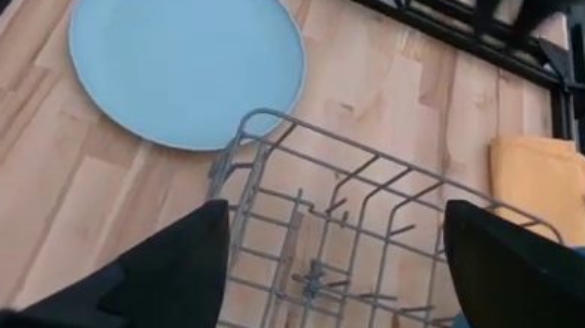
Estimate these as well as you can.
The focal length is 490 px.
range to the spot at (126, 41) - 527 mm.
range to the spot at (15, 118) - 462 mm.
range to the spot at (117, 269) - 71 mm.
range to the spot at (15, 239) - 428 mm.
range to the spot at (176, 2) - 567 mm.
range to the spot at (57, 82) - 487 mm.
